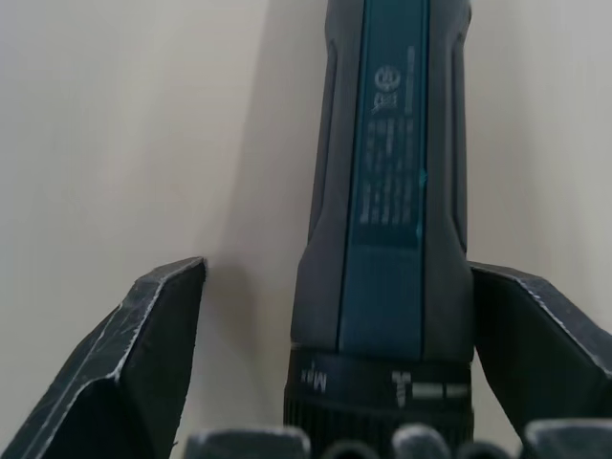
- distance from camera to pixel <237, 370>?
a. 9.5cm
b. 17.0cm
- a
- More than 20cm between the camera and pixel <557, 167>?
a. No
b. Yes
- a
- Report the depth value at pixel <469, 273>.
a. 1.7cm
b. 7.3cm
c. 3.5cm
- b
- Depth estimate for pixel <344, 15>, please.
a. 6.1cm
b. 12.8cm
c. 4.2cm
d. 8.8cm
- d
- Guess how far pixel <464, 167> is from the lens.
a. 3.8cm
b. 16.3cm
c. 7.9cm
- c
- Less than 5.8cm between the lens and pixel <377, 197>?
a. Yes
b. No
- b
